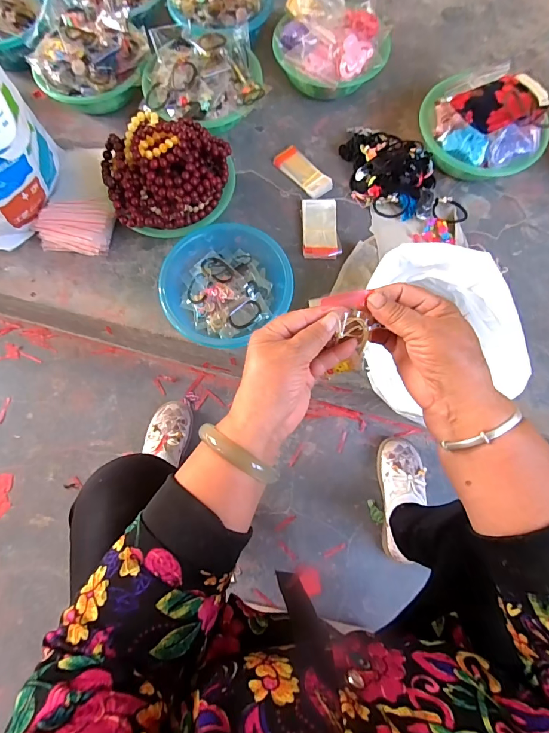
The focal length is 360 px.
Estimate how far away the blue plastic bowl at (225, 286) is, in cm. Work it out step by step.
Edge pixels: (157, 285), (293, 285)
Physical size ≈ 24.8 cm
Size in the image = 293 - 157 = 136 px
Distance from the camera = focal length * physical size / size in the image = 360 * 24.8 / 136 = 65.6 cm
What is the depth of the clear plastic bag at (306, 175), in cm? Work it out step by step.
Edge pixels: (280, 152), (326, 193)
Physical size ≈ 12.9 cm
Size in the image = sqrt((326 - 280)^2 + (193 - 152)^2) = 62 px
Distance from the camera = focal length * physical size / size in the image = 360 * 12.9 / 62 = 74.9 cm
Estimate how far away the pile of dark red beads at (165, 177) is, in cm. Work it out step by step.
Edge pixels: (101, 170), (229, 170)
Physical size ≈ 23.6 cm
Size in the image = 229 - 101 = 128 px
Distance from the camera = focal length * physical size / size in the image = 360 * 23.6 / 128 = 66.4 cm
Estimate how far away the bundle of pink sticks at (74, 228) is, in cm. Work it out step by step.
Edge pixels: (33, 226), (114, 226)
Physical size ≈ 15.3 cm
Size in the image = 114 - 33 = 81 px
Distance from the camera = focal length * physical size / size in the image = 360 * 15.3 / 81 = 68.0 cm
